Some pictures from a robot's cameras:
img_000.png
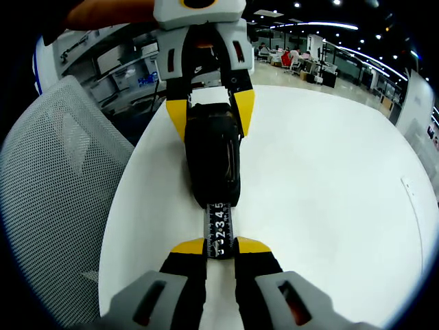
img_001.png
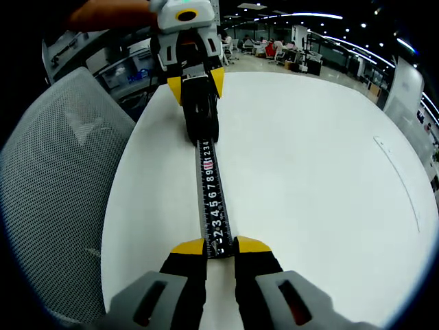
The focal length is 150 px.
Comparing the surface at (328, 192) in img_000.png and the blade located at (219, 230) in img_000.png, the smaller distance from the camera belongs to the blade located at (219, 230) in img_000.png.
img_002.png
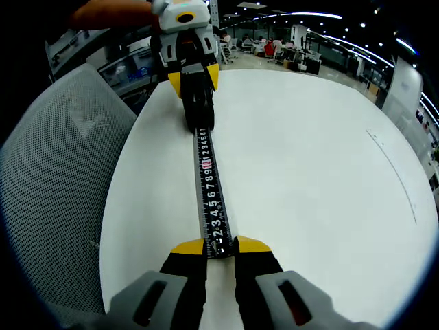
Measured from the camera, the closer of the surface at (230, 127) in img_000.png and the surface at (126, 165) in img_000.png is the surface at (230, 127) in img_000.png.
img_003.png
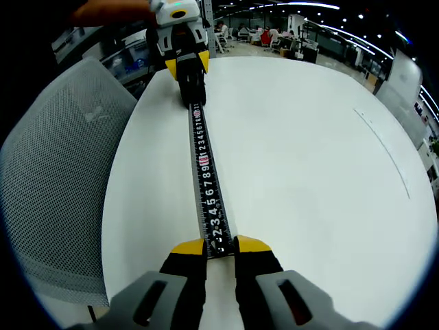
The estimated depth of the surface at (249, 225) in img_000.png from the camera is 13.4 centimeters.
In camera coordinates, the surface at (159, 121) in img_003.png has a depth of 23.6 centimeters.
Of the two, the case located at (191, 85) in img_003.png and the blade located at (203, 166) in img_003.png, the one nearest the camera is the blade.
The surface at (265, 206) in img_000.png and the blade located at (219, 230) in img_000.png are 5.9 centimeters apart.
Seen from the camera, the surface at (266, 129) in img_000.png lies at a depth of 23.9 centimeters.
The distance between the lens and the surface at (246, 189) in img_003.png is 15.3 centimeters.
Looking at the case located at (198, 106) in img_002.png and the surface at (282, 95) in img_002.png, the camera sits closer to the case located at (198, 106) in img_002.png.
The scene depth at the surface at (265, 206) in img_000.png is 14.6 centimeters.
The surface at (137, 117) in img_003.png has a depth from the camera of 25.7 centimeters.
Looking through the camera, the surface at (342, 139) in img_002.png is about 20.8 centimeters away.
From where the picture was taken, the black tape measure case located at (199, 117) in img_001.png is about 17.6 centimeters away.
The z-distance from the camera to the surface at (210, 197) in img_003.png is 13.6 centimeters.
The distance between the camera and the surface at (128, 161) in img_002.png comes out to 19.7 centimeters.
